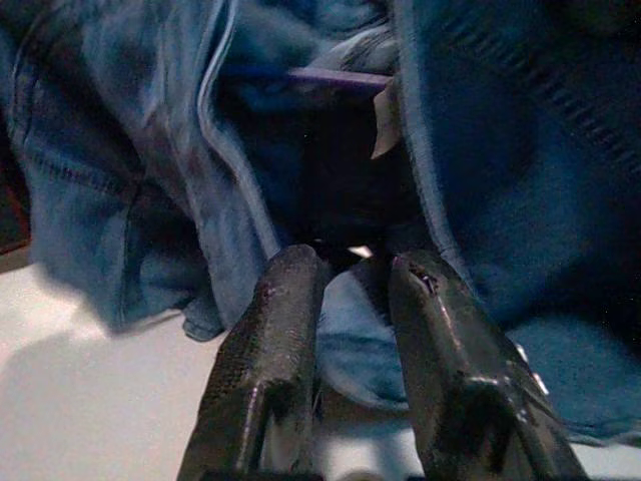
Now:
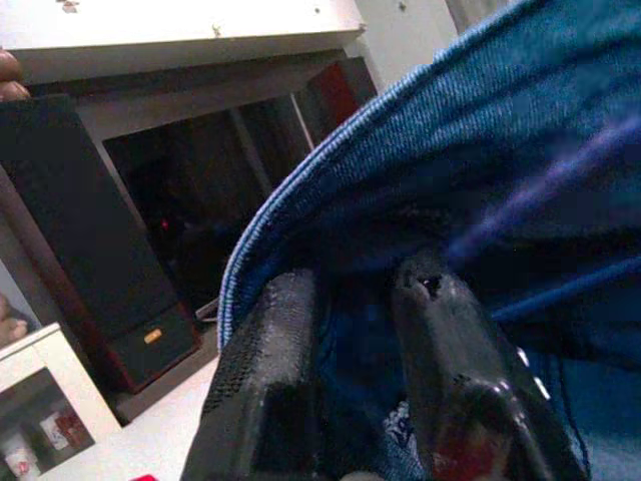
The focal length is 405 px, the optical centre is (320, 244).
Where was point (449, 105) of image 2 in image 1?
moved
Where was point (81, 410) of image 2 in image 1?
out of view
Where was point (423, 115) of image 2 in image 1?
moved
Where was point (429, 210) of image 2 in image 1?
moved
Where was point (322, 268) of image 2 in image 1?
moved
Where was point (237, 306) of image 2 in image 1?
on the gripper
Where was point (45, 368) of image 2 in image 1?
out of view
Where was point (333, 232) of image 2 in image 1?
moved
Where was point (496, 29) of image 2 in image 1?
on the gripper
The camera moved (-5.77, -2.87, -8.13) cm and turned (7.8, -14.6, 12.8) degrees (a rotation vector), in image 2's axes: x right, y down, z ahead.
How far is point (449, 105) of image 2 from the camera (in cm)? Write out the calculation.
In image 1: it moved, so can't triangulate
Depth ≈ 7.3 cm
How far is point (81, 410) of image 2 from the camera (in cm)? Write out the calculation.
In image 1: out of view, so can't triangulate
Depth ≈ 98.9 cm
